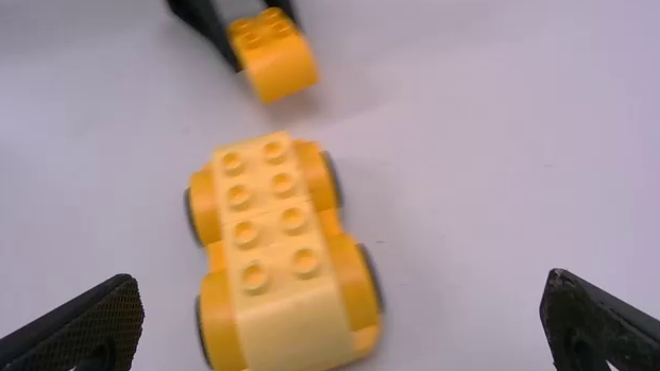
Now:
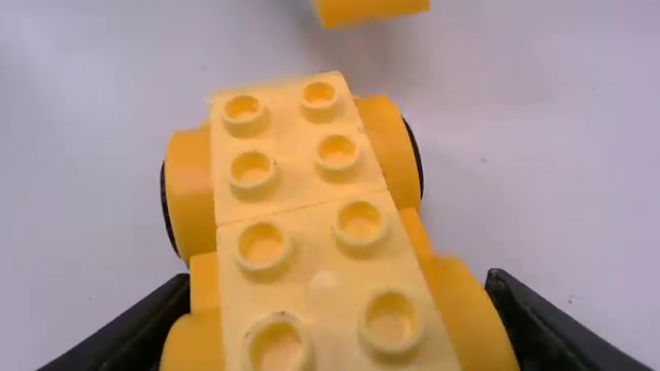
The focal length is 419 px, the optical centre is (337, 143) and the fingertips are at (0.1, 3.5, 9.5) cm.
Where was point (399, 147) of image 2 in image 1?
[320, 175]
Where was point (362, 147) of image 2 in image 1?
[297, 178]
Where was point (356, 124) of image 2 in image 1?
[294, 164]
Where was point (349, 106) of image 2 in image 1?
[290, 154]
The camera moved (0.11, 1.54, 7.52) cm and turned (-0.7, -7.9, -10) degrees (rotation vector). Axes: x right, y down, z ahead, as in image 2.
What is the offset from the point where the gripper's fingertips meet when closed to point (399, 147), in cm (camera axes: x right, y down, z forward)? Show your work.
Match in image 1: (320, 175)
Lens distortion: small
With the camera's turn undone = (320, 175) rotated by (0.7, 7.9, 10) degrees = (373, 172)
Shift in x = 373 − 399 = -26 px
Pixels from centre = 373 − 337 = 36 px
Depth = (focal length × move right − pixels from centre × move ahead) / shift = (419 × 0.11 − 36 × 7.52) / (-26) = (46.09 − 270.72) / (-26) = -224.63 / (-26) = 8.6 cm
Right of the camera = (x − centre x) × depth / focal length = (399 − 337) × 8.6 / 419 = 1.3 cm
Down from the camera = (y − centre y) × depth / focal length = (147 − 143) × 8.6 / 419 = 0.1 cm
From the fingertips = (right, down, depth) − fingertips = (1.3, 0.1, 8.6) − (0.1, 3.5, 9.5) = (1.2, -3.4, -0.9) cm
Between the fingers? no
